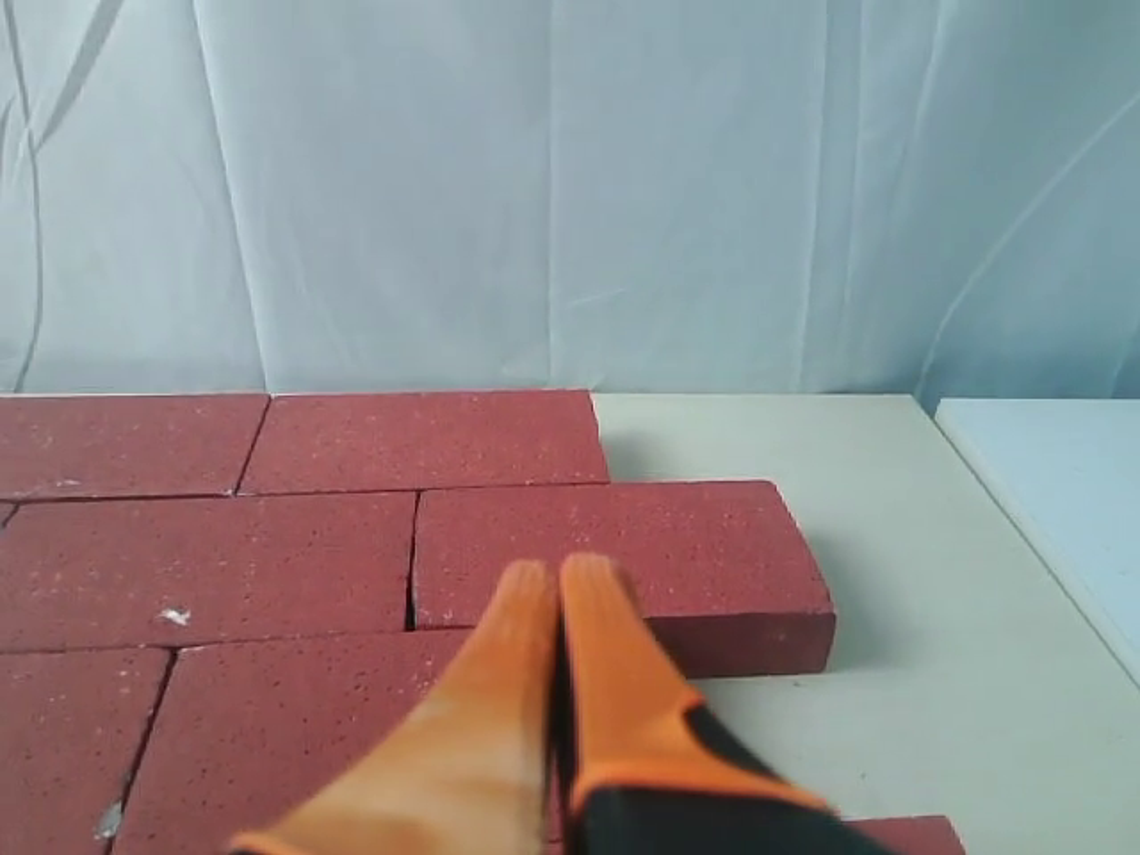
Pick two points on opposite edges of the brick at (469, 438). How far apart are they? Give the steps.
True span ≈ 23.1 cm
Opposite edges: (257, 445), (598, 435)
Apparent span = √((598 − 257)² + (445 − 435)²) = 341 px
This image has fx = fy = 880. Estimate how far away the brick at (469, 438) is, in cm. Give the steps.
Distance from the camera = focal length × true span / apparent span = 880 × 23.1 / 341 = 59.6 cm
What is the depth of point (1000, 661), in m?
0.52
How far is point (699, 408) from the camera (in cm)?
74.5
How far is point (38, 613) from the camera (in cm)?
46.2
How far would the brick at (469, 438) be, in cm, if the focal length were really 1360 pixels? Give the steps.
Distance from the camera = focal length × true span / apparent span = 1360 × 23.1 / 341 = 92.1 cm
